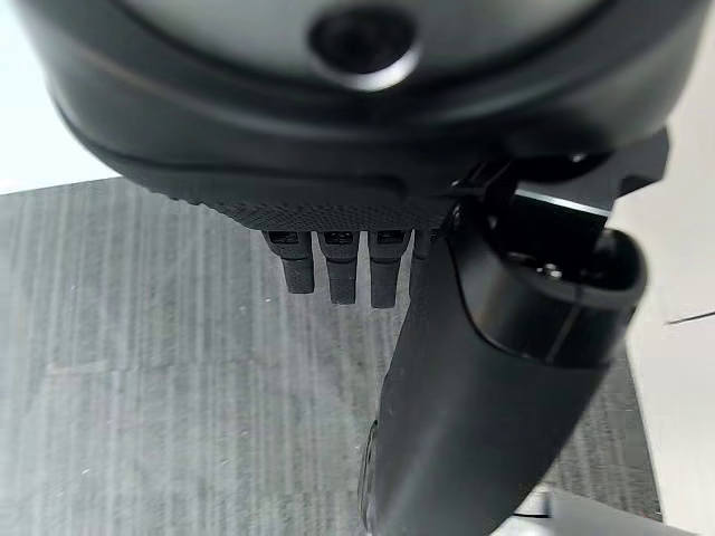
The image puts the spot at [143, 280] at a depth of 56.0 cm.
Between the spot at [62, 233] and the spot at [654, 328], the lens is nearest to the spot at [654, 328].
The actual distance between the spot at [120, 515] and the spot at [587, 469] is close to 71.3 cm.
